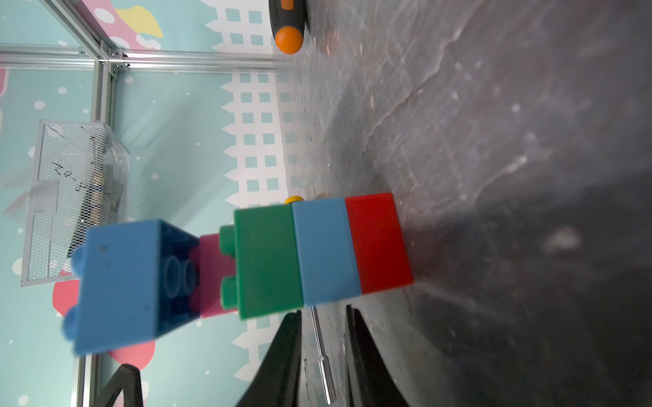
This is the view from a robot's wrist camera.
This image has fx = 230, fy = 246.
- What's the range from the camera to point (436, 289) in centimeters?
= 7
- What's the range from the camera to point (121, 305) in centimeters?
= 6
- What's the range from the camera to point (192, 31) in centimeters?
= 55
